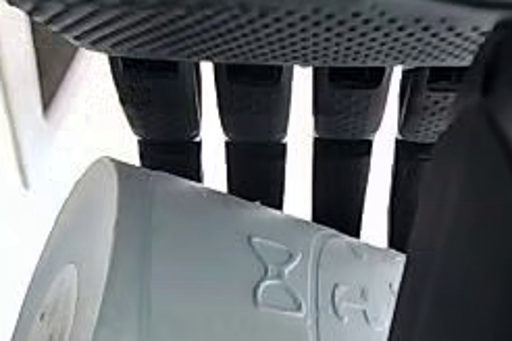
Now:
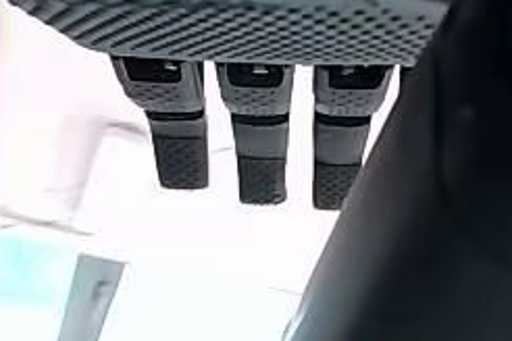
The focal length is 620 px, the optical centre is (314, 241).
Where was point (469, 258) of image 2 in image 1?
on the gripper
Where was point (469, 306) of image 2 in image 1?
on the gripper
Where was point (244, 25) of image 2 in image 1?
on the gripper
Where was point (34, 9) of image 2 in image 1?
on the gripper
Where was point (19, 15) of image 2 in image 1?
hidden
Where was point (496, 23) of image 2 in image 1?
on the gripper
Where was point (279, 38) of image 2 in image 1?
on the gripper
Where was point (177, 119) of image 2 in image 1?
on the gripper
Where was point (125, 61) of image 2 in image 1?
on the gripper
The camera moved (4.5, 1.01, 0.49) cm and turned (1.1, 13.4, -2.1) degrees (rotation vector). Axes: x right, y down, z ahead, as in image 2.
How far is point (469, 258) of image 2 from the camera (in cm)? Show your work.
Same point in image 1: it moves with the camera, so can't triangulate
Depth: about 4.6 cm
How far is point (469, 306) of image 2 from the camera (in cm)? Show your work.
Same point in image 1: it moves with the camera, so can't triangulate
Depth: about 4.8 cm
